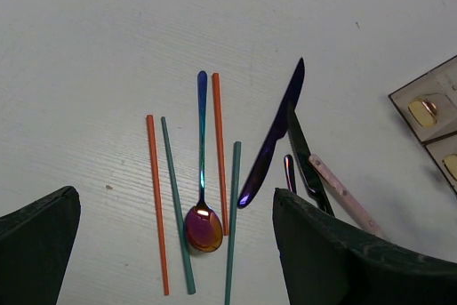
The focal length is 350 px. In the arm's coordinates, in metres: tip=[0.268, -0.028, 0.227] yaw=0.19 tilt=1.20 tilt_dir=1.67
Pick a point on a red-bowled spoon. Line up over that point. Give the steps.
Red-bowled spoon: at (203, 227)
Going straight down, the gripper lands at: (130, 235)
Gap right in the picture ≈ 0.070 m
Gap up in the picture ≈ 0.008 m
Picture right, in the arm's axes = (cos(yaw), sin(yaw)) = (cos(0.19), sin(0.19)) = (0.982, 0.189)
Picture up, in the arm's axes = (-sin(yaw), cos(yaw)) = (-0.189, 0.982)
Move = gap right * picture right + gap up * picture up = 0.070 * (0.982, 0.189) + 0.008 * (-0.189, 0.982) = (0.067, 0.021) m
New position = tip + move = (0.268, -0.028) + (0.067, 0.021) = (0.335, -0.007) m
Length of the move = sqrt(0.067^2 + 0.021^2) = 0.070 m
Lined up before moving (within 0.02 m)? 0.070 >= 0.02, so no
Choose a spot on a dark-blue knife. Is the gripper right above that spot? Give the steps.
Dark-blue knife: at (274, 135)
Going straight down, the gripper lands at: (130, 235)
Gap right in the picture ≈ 0.160 m
Gap up in the picture ≈ 0.119 m
Picture right, in the arm's axes = (cos(yaw), sin(yaw)) = (cos(0.19), sin(0.19)) = (0.982, 0.189)
Picture up, in the arm's axes = (-sin(yaw), cos(yaw)) = (-0.189, 0.982)
Move = gap right * picture right + gap up * picture up = 0.160 * (0.982, 0.189) + 0.119 * (-0.189, 0.982) = (0.135, 0.147) m
New position = tip + move = (0.268, -0.028) + (0.135, 0.147) = (0.403, 0.119) m
Length of the move = sqrt(0.135^2 + 0.147^2) = 0.200 m
Lined up (within 0.02 m)? 0.200 >= 0.02, so no
